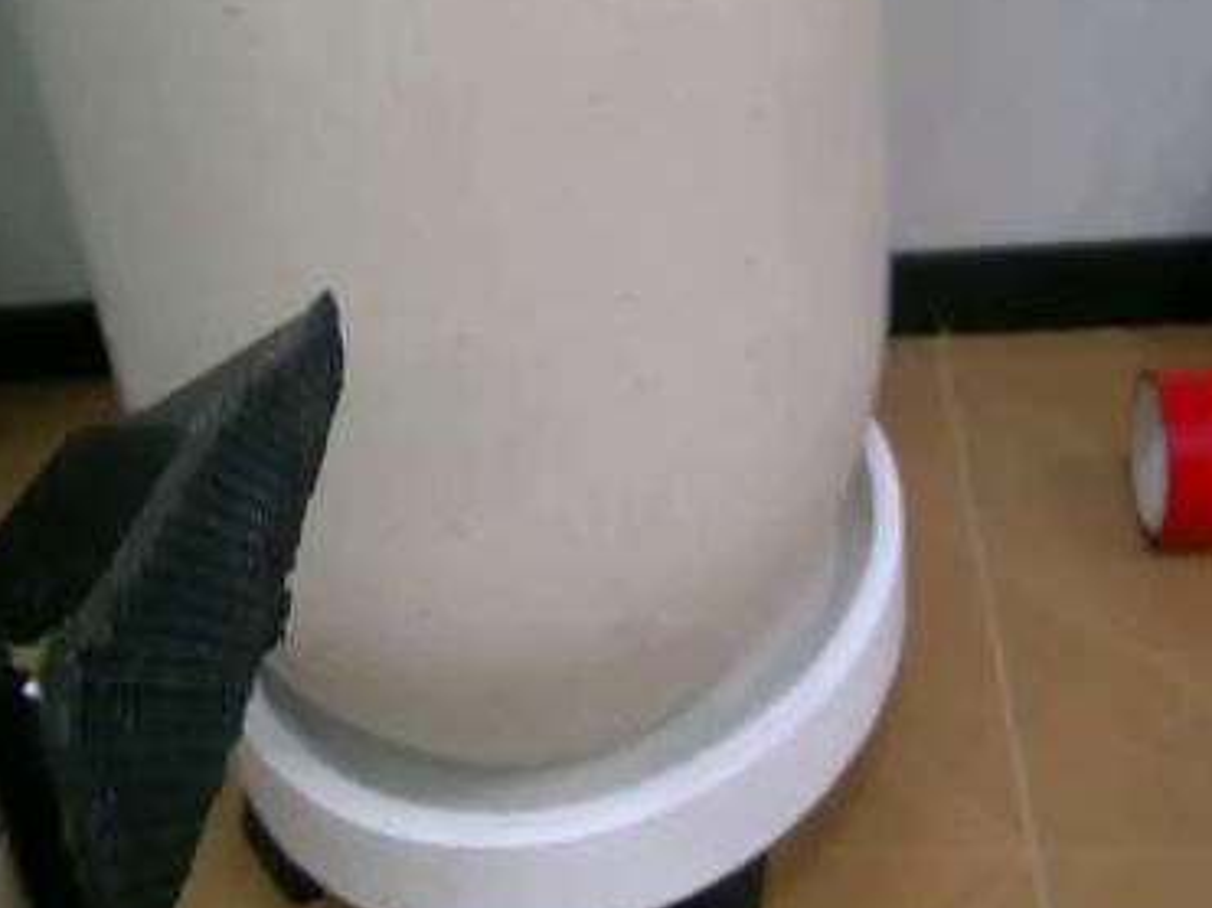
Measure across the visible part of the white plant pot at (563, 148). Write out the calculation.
True span ≈ 33.6 cm
Opposite edges: (60, 148), (880, 148)
Span in the image = 880 - 60 = 820 px
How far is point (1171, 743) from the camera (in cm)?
60.6
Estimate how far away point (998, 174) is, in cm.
91.9
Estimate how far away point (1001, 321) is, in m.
0.951
